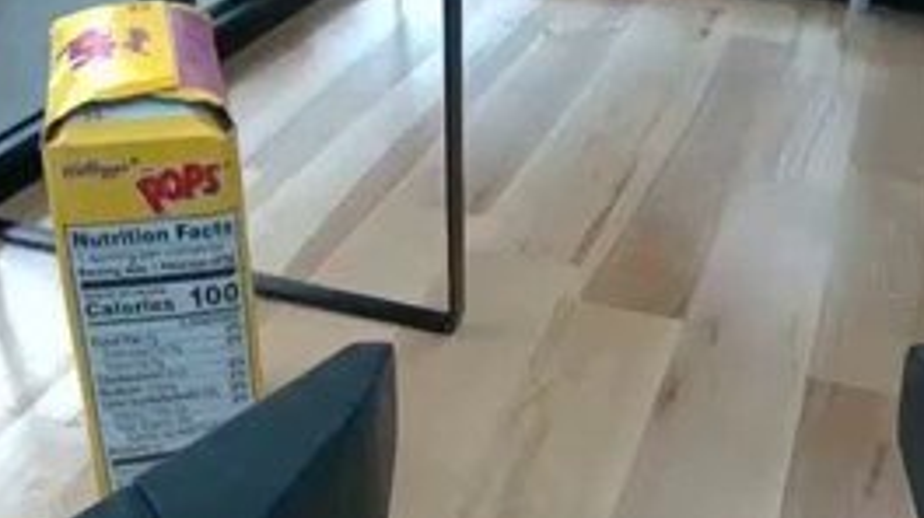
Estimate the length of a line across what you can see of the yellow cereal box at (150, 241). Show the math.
Actual size ≈ 3.9 cm
Opposite edges: (62, 256), (241, 226)
Size in pixels = √((241 - 62)² + (256 - 226)²) = 181 px
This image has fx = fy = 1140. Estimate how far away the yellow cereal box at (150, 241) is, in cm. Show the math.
Distance from the camera = focal length × actual size / size in pixels = 1140 × 3.9 / 181 = 24.6 cm
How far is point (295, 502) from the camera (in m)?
0.076
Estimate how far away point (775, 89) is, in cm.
57.9
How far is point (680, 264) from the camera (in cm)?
43.0
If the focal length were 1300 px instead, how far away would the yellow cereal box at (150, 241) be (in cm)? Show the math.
Distance from the camera = focal length × actual size / size in pixels = 1300 × 3.9 / 181 = 28.0 cm
